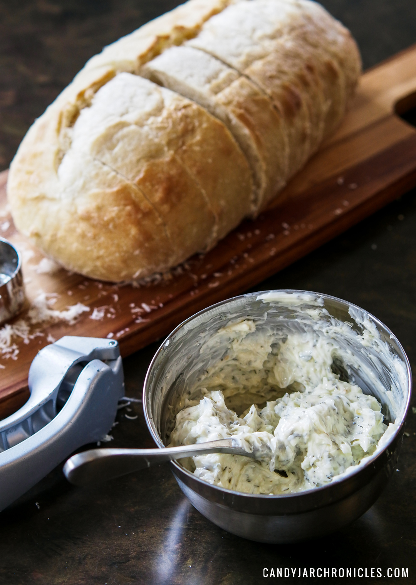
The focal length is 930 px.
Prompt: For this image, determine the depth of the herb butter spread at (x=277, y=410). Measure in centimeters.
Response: 56.7

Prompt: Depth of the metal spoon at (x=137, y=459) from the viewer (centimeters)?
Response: 48.2

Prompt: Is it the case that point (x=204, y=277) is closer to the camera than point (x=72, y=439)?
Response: no

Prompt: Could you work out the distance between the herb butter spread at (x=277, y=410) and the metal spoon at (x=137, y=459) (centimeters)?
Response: 11.7

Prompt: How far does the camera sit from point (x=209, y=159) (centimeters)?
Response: 71.4

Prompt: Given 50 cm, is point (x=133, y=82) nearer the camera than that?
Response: no

